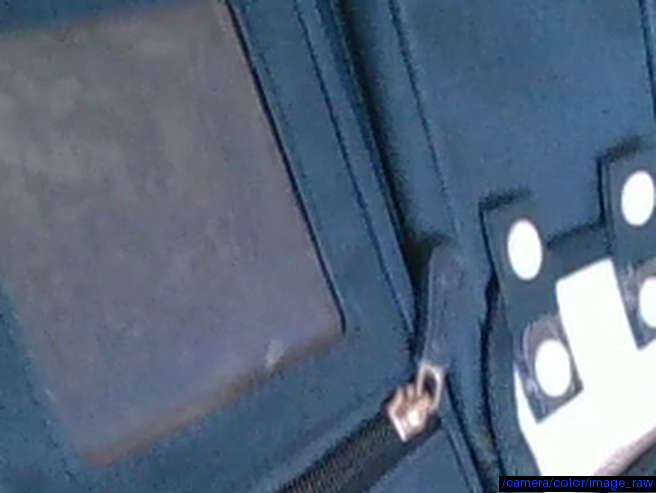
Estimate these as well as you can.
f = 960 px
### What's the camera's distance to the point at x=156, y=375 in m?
0.187 metres.

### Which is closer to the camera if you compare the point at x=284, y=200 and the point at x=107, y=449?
The point at x=107, y=449.

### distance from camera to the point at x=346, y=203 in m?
0.225 metres.

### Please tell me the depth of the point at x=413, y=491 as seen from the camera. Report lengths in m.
0.225 metres.

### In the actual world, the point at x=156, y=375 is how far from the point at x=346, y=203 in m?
0.064 metres.

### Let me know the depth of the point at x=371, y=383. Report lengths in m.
0.222 metres.

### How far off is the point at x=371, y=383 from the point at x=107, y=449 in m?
0.069 metres.

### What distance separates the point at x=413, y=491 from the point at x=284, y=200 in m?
0.075 metres.

